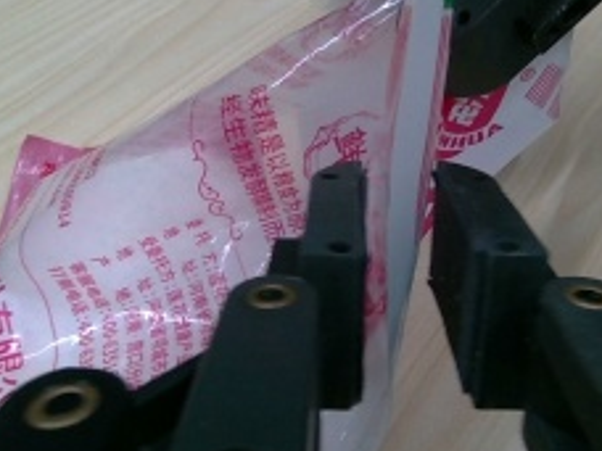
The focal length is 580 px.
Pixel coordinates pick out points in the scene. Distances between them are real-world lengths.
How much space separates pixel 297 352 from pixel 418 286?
128 mm

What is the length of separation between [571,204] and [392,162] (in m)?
0.139

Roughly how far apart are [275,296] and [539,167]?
171mm

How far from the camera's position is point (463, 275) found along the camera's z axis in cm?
8.1

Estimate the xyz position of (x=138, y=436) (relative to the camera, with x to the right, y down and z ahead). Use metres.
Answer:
(-0.017, 0.023, 0.064)

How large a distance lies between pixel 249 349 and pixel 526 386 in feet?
0.130

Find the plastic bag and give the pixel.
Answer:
(196,251)

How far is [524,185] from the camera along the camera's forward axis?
0.685 feet

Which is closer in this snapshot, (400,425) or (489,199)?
(489,199)

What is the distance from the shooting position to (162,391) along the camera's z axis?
6.8cm

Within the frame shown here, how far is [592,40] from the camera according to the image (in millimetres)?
260

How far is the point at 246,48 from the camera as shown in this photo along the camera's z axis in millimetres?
264

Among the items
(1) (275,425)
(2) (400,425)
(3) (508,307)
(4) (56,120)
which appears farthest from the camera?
(4) (56,120)

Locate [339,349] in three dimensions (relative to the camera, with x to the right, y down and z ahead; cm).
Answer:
(0.5, 1.7, 8.0)

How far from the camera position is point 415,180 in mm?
93

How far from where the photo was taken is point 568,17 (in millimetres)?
131

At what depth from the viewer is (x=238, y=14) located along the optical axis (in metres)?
0.280
